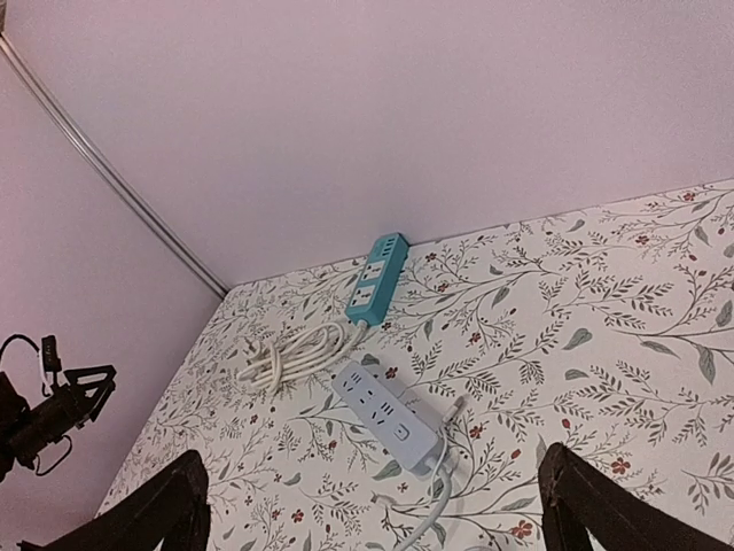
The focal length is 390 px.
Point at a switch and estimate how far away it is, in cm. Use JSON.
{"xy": [401, 433], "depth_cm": 34.9}
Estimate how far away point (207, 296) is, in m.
0.973
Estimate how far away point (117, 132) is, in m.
0.674
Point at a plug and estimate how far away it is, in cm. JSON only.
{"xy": [373, 293], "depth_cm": 53.6}
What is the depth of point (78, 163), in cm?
72.5
